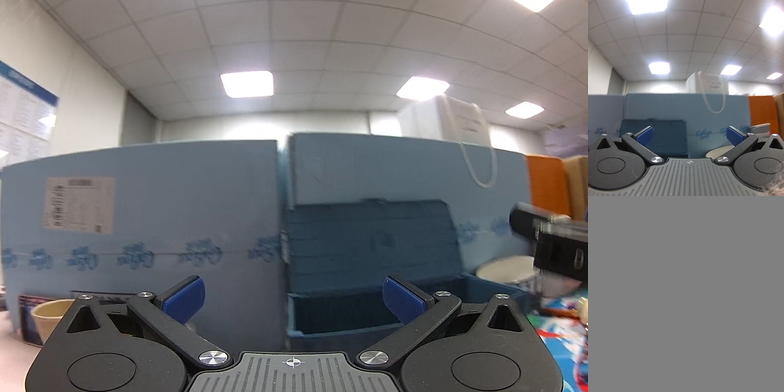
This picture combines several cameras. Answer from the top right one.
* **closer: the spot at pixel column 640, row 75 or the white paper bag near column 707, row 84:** white paper bag near column 707, row 84
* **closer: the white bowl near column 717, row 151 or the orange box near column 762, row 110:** white bowl
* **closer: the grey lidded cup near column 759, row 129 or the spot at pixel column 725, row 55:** grey lidded cup near column 759, row 129
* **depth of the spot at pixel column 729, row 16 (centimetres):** 153.9
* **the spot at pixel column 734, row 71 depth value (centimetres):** 373.8
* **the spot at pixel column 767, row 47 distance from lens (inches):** 85.7
